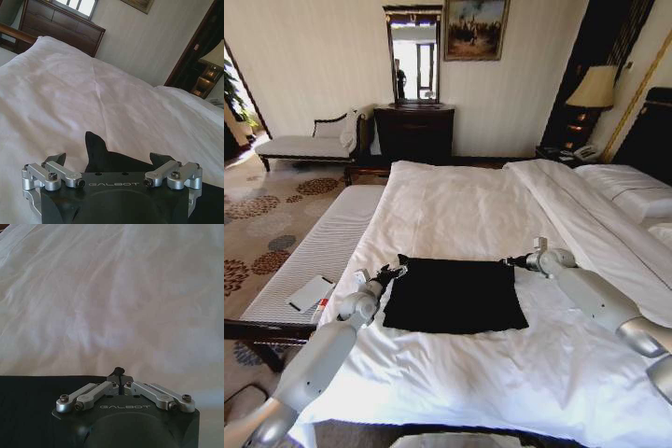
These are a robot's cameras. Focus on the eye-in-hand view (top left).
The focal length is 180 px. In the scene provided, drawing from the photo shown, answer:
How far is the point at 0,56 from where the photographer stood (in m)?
1.041

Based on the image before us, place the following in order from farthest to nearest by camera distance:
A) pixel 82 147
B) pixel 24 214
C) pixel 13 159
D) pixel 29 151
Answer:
pixel 82 147 > pixel 29 151 > pixel 13 159 > pixel 24 214

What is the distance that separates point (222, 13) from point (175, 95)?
2.581 meters

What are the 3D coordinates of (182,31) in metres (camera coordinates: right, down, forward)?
(1.258, -1.447, 3.393)

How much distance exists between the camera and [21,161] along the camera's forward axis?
0.218 meters

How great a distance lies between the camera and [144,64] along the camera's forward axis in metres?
3.536

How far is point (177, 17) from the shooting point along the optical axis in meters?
3.282

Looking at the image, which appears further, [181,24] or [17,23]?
[181,24]

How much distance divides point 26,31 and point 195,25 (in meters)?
2.852

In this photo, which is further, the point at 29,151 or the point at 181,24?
the point at 181,24

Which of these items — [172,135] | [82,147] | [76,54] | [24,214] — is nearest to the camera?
[24,214]

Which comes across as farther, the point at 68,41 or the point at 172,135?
the point at 68,41

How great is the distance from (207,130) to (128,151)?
0.604 meters

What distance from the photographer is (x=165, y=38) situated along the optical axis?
3393 mm

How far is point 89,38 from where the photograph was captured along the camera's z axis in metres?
2.729

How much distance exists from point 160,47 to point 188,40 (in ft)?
1.735

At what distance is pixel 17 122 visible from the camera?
0.289m

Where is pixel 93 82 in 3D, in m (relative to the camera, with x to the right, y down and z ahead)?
(-0.068, -0.107, 0.675)

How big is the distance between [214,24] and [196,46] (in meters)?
0.410

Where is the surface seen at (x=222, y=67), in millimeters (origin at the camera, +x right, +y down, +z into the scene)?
(1267, -518, 2212)

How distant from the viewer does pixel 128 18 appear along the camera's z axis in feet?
10.340

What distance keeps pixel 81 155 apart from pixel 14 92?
8.23 inches

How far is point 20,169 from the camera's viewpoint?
207 mm
